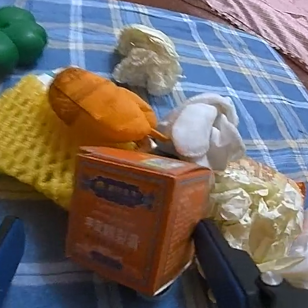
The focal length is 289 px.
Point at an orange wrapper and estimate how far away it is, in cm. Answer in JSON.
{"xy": [101, 103], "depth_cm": 13.3}
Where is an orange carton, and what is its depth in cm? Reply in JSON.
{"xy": [136, 218], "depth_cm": 10.0}
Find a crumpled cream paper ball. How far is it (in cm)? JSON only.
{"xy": [256, 211], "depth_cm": 12.6}
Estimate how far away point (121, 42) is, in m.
0.250
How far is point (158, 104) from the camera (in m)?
0.230
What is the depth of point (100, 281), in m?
0.134
